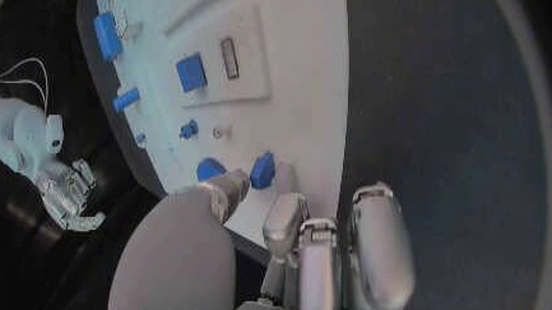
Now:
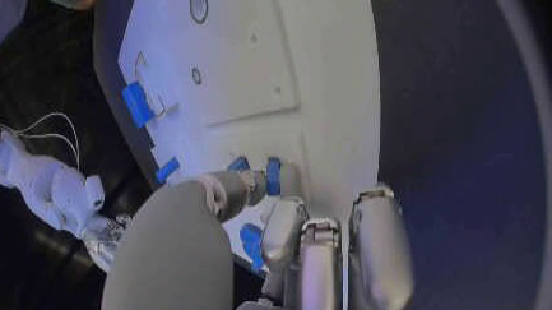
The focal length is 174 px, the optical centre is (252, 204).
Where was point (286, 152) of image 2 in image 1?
[239, 30]
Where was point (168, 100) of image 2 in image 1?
[133, 15]
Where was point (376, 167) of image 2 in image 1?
[345, 26]
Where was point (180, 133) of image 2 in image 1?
[142, 56]
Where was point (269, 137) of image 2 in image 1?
[223, 18]
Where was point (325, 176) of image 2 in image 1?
[285, 52]
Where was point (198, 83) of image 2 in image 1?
out of view
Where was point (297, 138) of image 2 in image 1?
[251, 8]
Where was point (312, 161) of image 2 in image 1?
[269, 35]
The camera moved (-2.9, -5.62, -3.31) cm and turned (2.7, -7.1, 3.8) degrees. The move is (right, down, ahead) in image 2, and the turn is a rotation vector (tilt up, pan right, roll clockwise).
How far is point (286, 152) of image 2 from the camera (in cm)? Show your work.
In image 1: (239, 30)
Lens distortion: too large to triangulate
Estimated depth ≈ 13.3 cm
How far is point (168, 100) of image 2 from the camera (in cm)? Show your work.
In image 1: (133, 15)
Lens distortion: too large to triangulate
Estimated depth ≈ 17.9 cm
